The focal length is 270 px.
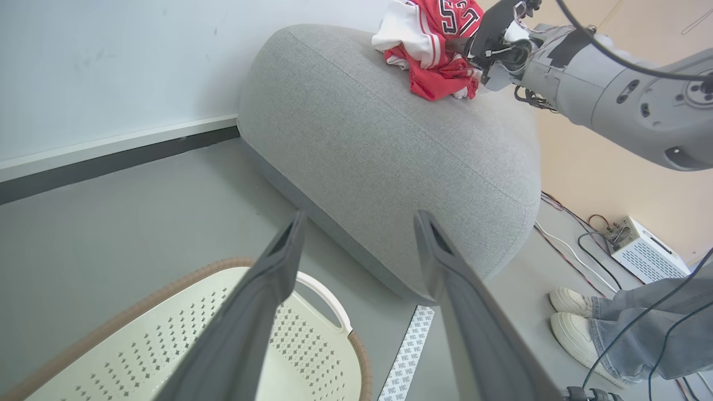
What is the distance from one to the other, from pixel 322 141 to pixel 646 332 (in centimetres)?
84.9

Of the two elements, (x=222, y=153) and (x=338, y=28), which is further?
(x=222, y=153)

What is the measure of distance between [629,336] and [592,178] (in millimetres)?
963

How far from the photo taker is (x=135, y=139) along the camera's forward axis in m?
0.484

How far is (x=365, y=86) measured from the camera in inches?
16.99

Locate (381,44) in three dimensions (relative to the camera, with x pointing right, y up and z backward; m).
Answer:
(0.042, 0.284, -0.452)

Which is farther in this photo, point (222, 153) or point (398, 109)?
point (222, 153)

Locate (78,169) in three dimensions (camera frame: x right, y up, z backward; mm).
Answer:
(-467, 73, -431)

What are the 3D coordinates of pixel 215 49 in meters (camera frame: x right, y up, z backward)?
(-0.272, 0.314, -0.507)

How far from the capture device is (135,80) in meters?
0.427

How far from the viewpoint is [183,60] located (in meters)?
0.471

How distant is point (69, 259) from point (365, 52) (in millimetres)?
561

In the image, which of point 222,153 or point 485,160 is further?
point 222,153

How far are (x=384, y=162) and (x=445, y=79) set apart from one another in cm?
18.8

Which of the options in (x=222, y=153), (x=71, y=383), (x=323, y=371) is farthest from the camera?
(x=222, y=153)

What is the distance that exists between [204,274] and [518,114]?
28.27 inches

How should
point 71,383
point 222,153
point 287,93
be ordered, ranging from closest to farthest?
1. point 71,383
2. point 287,93
3. point 222,153

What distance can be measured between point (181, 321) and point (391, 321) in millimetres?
368

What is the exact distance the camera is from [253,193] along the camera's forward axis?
23.78 inches

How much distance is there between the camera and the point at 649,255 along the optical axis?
112.0cm

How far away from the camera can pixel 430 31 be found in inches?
17.48

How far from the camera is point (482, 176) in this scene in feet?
1.317

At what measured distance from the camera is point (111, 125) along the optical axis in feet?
1.447
